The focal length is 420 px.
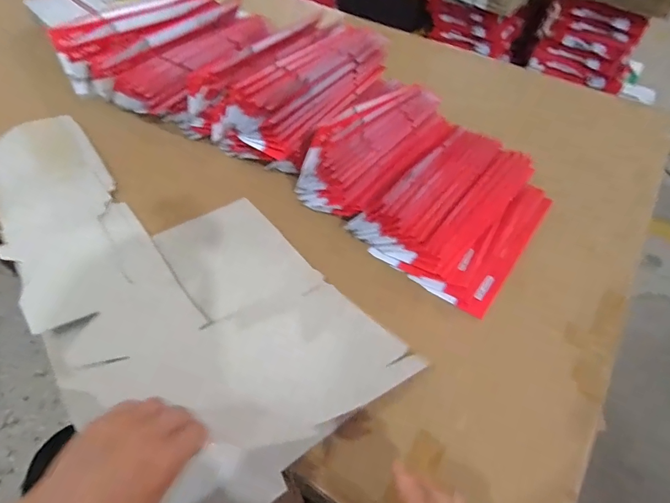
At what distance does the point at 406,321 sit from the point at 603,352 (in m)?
0.285

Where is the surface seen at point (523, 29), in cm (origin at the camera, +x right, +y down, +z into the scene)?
(86.5, -101.9, 193.9)

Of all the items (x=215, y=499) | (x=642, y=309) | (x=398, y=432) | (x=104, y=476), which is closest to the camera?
(x=104, y=476)

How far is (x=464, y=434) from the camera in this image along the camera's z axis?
20.40 inches

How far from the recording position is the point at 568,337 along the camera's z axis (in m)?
0.627

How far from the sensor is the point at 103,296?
0.595 metres

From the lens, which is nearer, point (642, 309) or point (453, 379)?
point (453, 379)

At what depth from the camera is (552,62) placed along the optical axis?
1944mm

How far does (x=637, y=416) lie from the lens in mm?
1395

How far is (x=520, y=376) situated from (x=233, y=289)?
0.424m

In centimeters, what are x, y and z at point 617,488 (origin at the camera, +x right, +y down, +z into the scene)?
(72.1, 60.4, 107.6)

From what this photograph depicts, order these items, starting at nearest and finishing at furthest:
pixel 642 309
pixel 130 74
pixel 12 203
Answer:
1. pixel 12 203
2. pixel 130 74
3. pixel 642 309

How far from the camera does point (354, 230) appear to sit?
0.705 m

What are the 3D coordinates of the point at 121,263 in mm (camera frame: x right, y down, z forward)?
(-325, 18, 641)

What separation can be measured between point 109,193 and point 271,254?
1.071 ft

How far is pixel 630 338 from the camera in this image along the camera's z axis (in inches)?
60.52

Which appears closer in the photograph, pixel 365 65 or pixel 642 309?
pixel 365 65

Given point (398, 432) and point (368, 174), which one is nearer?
point (398, 432)

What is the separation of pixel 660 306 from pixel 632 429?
0.447 meters

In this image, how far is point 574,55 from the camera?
1849 millimetres

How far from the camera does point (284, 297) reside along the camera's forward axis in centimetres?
63.9

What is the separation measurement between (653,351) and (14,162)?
6.182ft

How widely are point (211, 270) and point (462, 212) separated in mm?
415
